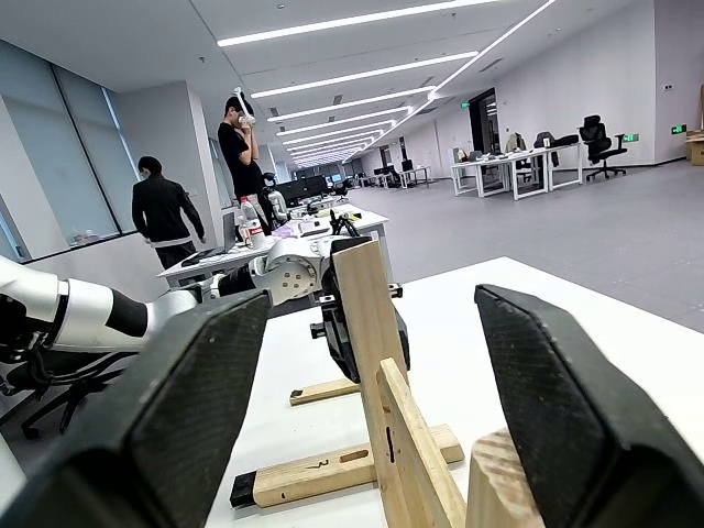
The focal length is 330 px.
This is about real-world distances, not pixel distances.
Straight-line distance, the spot at x=350, y=261 to the spot at x=440, y=474: 5.6 inches.
From the lens, the spot at x=200, y=410 is about 2.6 inches away.
Measured from the camera, the spot at x=350, y=261 is 9.0 inches away.
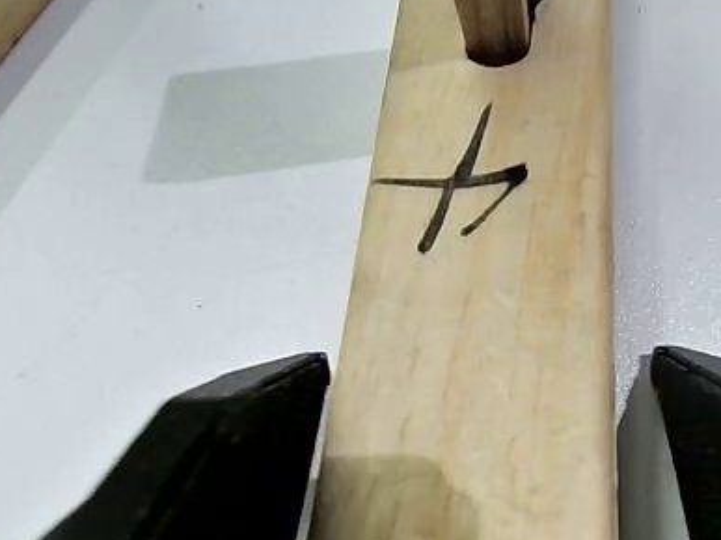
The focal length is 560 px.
Straight-line distance, the spot at x=435, y=101 to the spot at x=580, y=451: 2.8 inches.
From the lens, the spot at x=397, y=229 is about 4.0 inches away.
Measured from the camera, the spot at x=224, y=334 is 4.5 inches away.
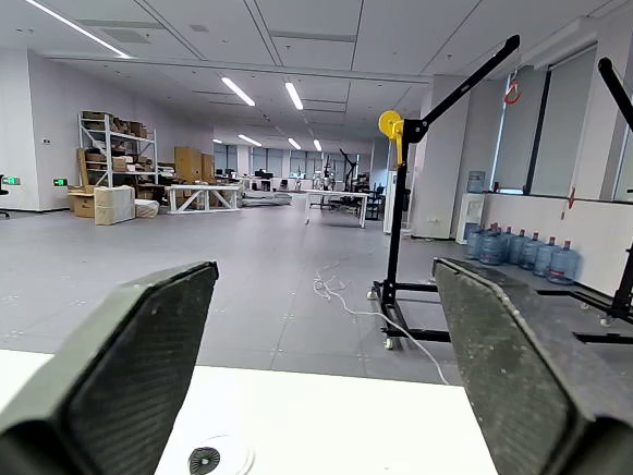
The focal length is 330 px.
Straight-line distance, the spot at x=183, y=306 to the spot at x=253, y=379: 13.7 inches.
From the lens, the spot at x=253, y=379 is about 15.3 inches away.
Measured from the camera, the spot at x=221, y=386 is 14.7 inches away.
